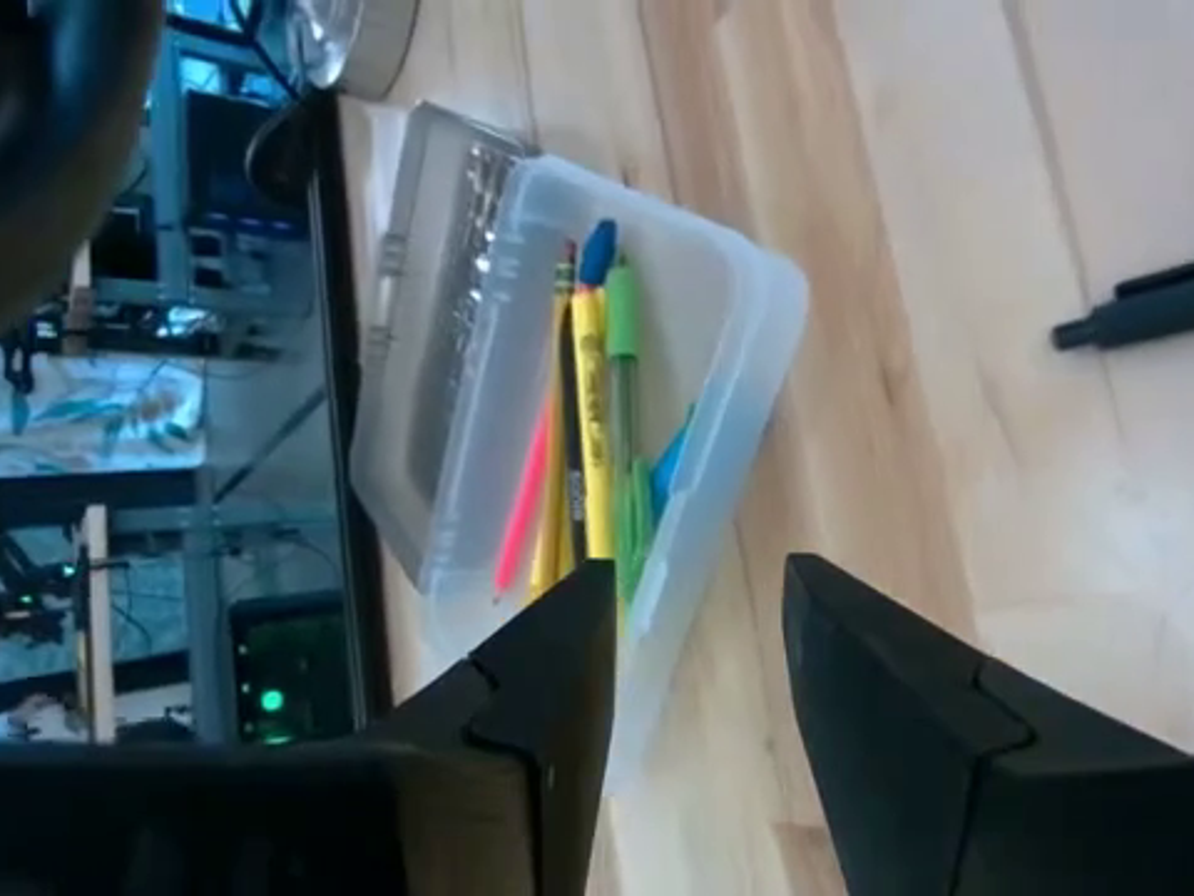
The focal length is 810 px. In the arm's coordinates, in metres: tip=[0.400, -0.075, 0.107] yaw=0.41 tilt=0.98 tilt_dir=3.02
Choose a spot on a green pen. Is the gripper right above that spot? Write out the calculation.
Green pen: pixel (633, 474)
Spot straight below the gripper: (1082, 568)
Gap right in the picture ≈ -0.133 m
Gap up in the picture ≈ 0.027 m
Picture right, in the arm's axes = (cos(yaw), sin(yaw)) = (cos(0.41), sin(0.41)) = (0.917, 0.399)
Picture up, in the arm's axes = (-sin(yaw), cos(yaw)) = (-0.399, 0.917)
Move = gap right * picture right + gap up * picture up = -0.133 * (0.917, 0.399) + 0.027 * (-0.399, 0.917) = (-0.133, -0.028) m
Target = tip + move = (0.400, -0.075) + (-0.133, -0.028) = (0.267, -0.103) m
Length of the move = sqrt((-0.133)^2 + (-0.028)^2) = 0.136 m
Lined up (within 0.02 m)? 0.136 >= 0.02, so no
